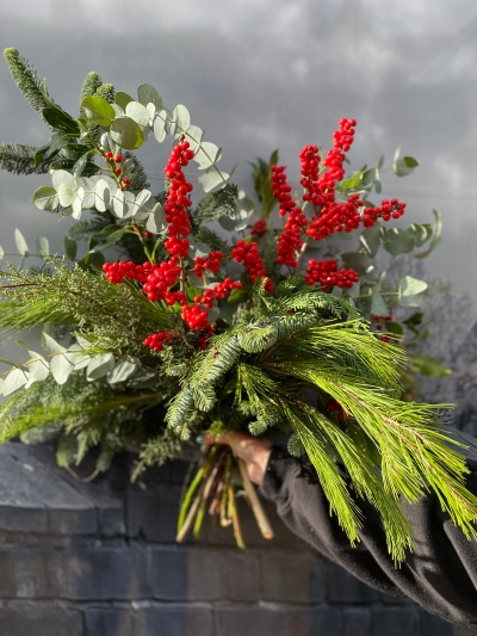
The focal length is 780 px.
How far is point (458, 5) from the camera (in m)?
1.433
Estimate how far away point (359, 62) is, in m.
1.449
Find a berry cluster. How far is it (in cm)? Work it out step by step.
Position in the image: (178, 201)
Edges: (177, 255), (180, 142)
Apparent span = sqrt((180 - 177)^2 + (255 - 142)^2) = 113 px
Physical span: about 14.9 cm
Depth = focal length * physical span / apparent span = 780 * 14.9 / 113 = 102.8 cm
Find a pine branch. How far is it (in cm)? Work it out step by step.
Position in the image: (25, 80)
Edges: (8, 49), (50, 127)
Apparent span = sqrt((50 - 8)^2 + (127 - 49)^2) = 89 px
Physical span: about 11.8 cm
Depth = focal length * physical span / apparent span = 780 * 11.8 / 89 = 103.4 cm
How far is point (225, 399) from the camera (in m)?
1.160
